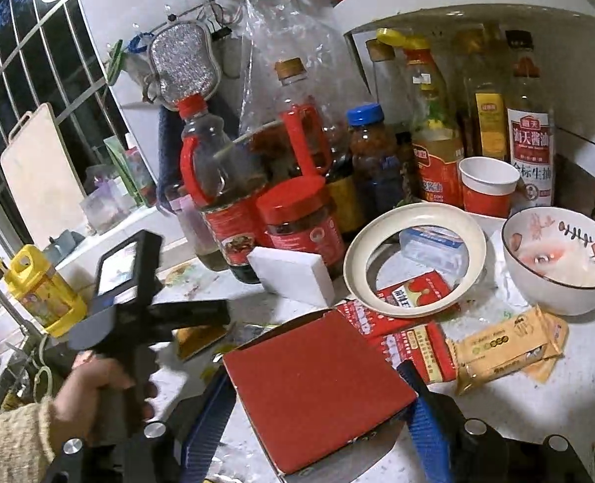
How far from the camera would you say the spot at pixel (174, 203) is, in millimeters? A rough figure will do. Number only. 421
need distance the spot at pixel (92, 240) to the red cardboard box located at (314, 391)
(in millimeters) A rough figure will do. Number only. 679
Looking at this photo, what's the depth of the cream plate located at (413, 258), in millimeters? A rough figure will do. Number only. 330
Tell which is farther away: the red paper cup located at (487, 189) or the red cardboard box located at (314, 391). red paper cup
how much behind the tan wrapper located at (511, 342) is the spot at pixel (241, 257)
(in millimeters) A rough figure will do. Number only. 206
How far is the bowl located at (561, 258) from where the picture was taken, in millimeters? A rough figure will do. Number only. 223
